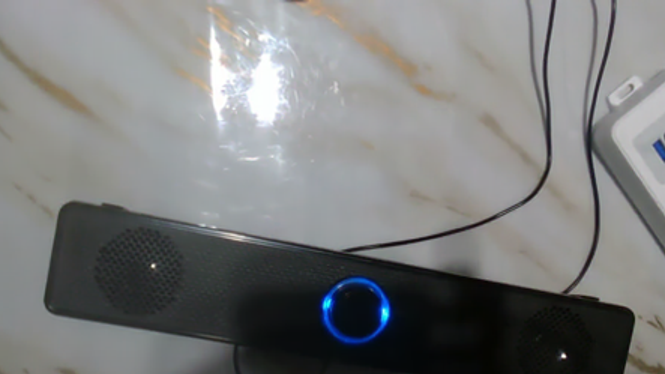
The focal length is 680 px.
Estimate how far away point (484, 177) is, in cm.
42.1
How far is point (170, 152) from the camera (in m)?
0.40
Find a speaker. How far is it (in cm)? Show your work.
Position in the image: (150, 272)
Endpoints: (53, 254), (627, 353)
Apparent span = √((627 - 53)² + (353 - 254)²) = 582 px
Physical span ≈ 31.3 cm
Distance from the camera = focal length · physical span / apparent span = 680 · 31.3 / 582 = 36.6 cm
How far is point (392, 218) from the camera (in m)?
0.42
